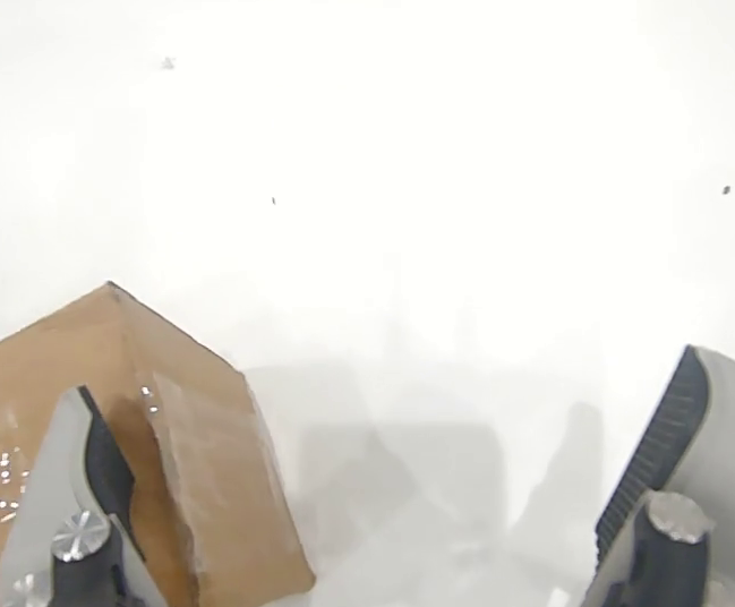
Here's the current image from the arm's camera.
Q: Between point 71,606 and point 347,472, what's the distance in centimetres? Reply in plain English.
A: They're about 11.8 cm apart.
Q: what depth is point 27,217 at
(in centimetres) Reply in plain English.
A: About 25.6 cm.
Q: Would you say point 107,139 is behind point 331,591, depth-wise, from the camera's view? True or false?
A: true
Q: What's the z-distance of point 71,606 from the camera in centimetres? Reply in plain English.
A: Close to 6.8 cm.
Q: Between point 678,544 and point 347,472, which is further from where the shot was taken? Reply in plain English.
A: The farther one is point 347,472.
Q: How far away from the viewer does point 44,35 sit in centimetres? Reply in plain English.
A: It's 30.8 cm away.
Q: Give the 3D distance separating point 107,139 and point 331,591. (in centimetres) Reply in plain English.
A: Looks like 22.7 cm.
